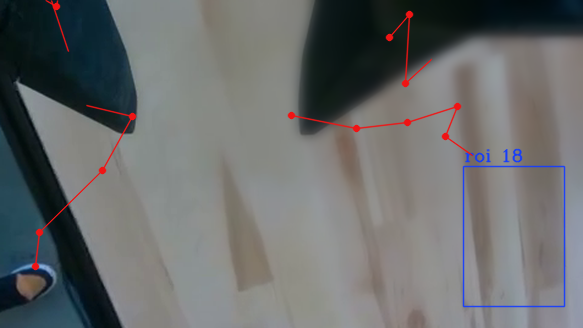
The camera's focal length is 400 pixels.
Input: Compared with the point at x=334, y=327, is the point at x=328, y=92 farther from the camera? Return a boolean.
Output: False
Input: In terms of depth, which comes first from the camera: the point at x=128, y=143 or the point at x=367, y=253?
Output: The point at x=128, y=143.
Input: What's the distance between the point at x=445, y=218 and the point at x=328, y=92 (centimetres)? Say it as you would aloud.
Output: Thirty-one centimetres.
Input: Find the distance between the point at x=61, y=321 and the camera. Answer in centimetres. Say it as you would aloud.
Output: One hundred twenty centimetres.
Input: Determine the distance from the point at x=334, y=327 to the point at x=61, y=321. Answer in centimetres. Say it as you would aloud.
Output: One hundred twenty centimetres.
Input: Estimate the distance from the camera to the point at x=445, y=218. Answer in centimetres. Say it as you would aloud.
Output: Thirty-six centimetres.
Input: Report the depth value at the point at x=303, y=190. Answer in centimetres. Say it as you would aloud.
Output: Thirty-two centimetres.
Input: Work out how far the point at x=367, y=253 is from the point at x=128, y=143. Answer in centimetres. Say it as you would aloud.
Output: Twenty-two centimetres.
